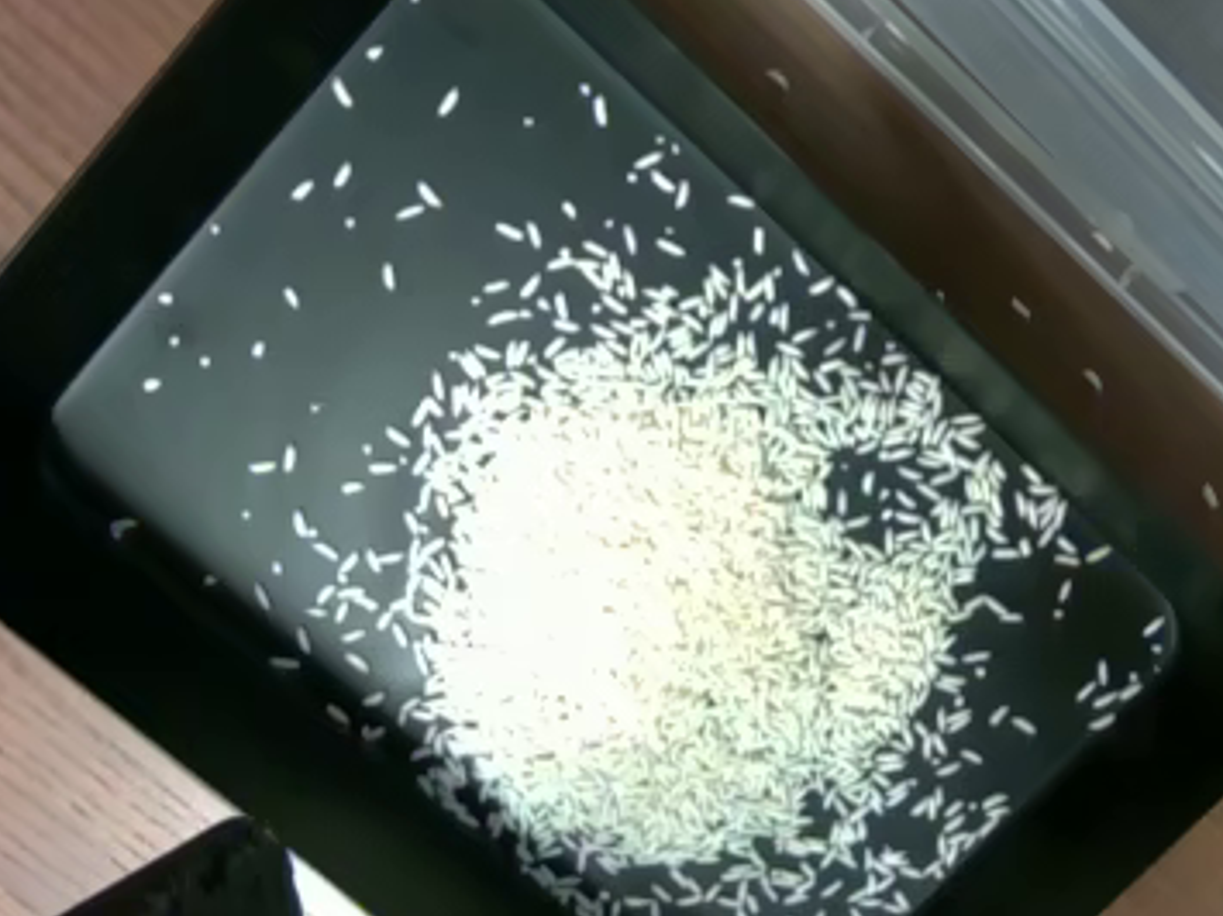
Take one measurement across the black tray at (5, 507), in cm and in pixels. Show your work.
True size ≈ 19.9 cm
Edges: (335, 876), (856, 235)
Size in the image = sqrt((856 - 335)^2 + (876 - 235)^2) = 826 px
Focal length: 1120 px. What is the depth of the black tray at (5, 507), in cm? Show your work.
Distance from the camera = focal length * true size / size in the image = 1120 * 19.9 / 826 = 27.0 cm
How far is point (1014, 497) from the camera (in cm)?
27.7
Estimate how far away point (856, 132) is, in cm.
26.2
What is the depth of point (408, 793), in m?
0.288
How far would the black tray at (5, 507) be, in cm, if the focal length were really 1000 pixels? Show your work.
Distance from the camera = focal length * true size / size in the image = 1000 * 19.9 / 826 = 24.1 cm
